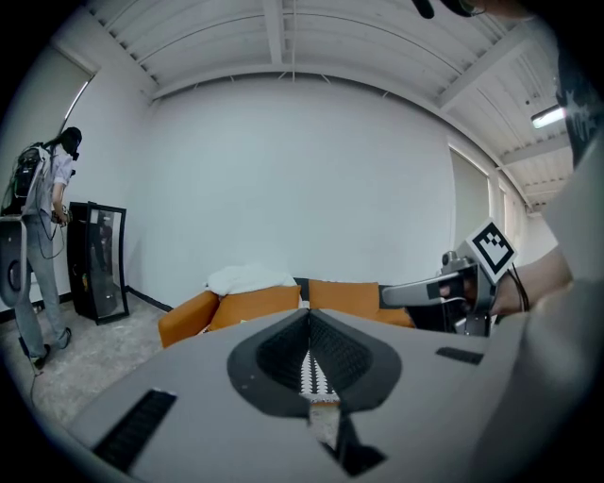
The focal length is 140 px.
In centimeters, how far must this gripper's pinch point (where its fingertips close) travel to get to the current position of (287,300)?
81.3

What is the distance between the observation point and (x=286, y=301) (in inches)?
33.10

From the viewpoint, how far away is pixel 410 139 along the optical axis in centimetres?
108.4

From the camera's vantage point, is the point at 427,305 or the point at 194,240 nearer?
the point at 427,305

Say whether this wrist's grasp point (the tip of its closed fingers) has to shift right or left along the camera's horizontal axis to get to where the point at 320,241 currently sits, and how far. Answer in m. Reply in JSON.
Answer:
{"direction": "right", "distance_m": 0.131}

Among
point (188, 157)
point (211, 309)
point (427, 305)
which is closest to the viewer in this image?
point (427, 305)

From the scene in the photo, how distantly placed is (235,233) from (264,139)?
861 mm

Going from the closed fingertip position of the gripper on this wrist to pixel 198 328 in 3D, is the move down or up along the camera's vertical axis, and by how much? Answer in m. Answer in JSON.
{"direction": "down", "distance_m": 0.444}

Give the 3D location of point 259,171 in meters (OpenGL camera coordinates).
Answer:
(-0.358, 0.571, -1.081)

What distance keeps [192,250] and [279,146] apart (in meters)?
1.19

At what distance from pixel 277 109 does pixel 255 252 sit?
135.3 cm

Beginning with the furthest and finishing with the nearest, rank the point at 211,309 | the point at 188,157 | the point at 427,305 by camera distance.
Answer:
the point at 188,157, the point at 211,309, the point at 427,305

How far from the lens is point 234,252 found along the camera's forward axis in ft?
3.57

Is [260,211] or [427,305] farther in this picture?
[260,211]

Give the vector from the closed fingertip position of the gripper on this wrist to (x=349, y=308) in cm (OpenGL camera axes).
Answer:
(30.4, -39.7, -75.8)

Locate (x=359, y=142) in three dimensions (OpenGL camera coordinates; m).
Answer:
(0.505, 0.873, -1.081)

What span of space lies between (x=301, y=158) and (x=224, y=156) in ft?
2.28

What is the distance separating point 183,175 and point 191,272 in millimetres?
918

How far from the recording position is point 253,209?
1085 mm

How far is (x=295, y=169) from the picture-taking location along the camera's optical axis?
1.08 metres

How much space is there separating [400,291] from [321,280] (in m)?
1.00

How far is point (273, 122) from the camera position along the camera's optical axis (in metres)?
1.07

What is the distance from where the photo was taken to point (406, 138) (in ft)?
3.55

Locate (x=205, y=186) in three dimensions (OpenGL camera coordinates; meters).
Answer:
(-0.858, 0.478, -1.073)

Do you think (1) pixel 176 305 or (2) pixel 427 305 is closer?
(2) pixel 427 305

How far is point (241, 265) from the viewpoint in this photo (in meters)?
1.09

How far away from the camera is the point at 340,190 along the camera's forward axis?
3.578 ft
